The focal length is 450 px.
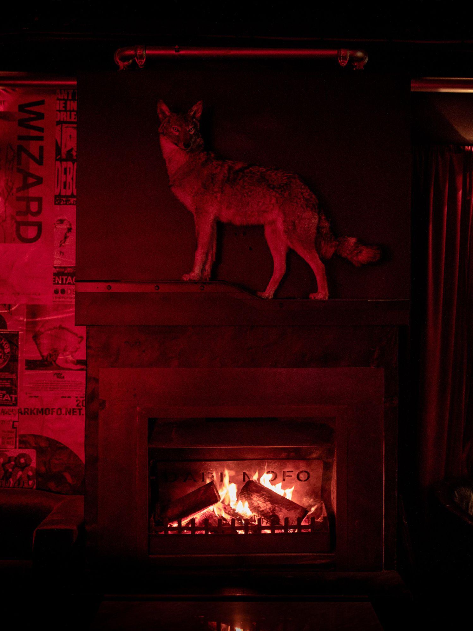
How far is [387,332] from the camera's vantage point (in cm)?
176

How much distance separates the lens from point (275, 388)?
67.9 inches

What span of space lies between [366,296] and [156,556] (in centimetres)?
128

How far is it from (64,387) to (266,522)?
107 centimetres

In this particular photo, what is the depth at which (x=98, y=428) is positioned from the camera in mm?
1725

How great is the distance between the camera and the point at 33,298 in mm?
2083

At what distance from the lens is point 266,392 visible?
5.65ft

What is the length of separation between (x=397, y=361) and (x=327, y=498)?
2.06 feet

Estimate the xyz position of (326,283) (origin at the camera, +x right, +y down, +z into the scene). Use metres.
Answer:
(0.35, -0.12, 1.74)

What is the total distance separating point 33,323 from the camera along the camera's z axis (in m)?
2.08

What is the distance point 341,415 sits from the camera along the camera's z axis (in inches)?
68.2

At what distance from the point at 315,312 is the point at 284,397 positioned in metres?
0.35

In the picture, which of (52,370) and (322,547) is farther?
(52,370)

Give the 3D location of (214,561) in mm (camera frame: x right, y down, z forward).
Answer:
(-82, 938, 1720)

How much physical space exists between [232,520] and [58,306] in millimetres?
1209

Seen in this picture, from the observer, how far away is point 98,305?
5.59ft

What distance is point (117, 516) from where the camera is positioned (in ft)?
5.59

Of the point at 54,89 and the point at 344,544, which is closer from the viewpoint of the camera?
the point at 344,544

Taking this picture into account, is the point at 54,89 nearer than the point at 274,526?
No

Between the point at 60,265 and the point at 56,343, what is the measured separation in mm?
364

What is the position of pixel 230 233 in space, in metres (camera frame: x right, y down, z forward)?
(-0.02, -0.32, 1.78)
